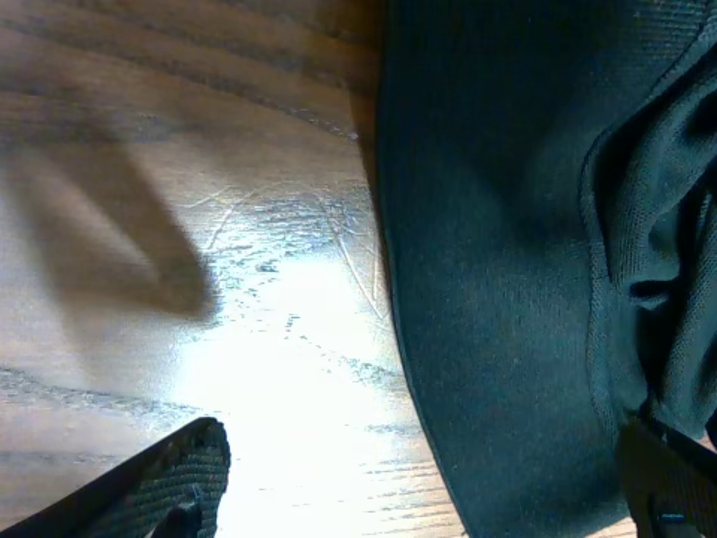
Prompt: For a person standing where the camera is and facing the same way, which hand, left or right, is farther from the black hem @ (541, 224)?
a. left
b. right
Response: a

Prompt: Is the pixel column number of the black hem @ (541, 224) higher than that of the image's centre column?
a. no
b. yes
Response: b

